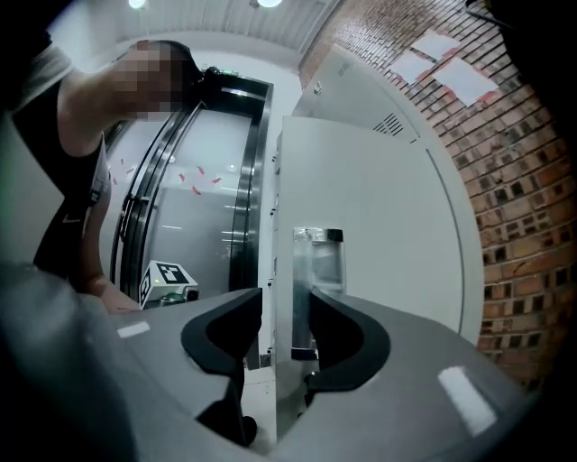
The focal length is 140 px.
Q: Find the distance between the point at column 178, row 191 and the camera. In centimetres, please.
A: 93.0 centimetres
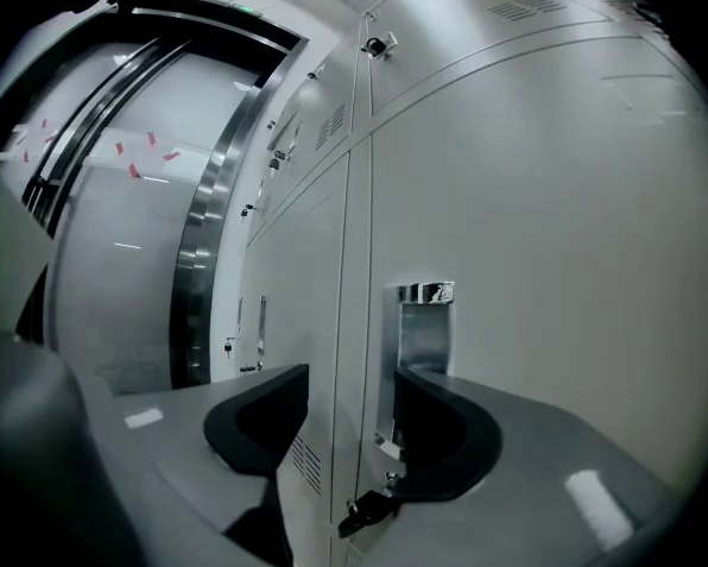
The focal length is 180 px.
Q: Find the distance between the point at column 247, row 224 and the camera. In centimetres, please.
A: 63.1 centimetres
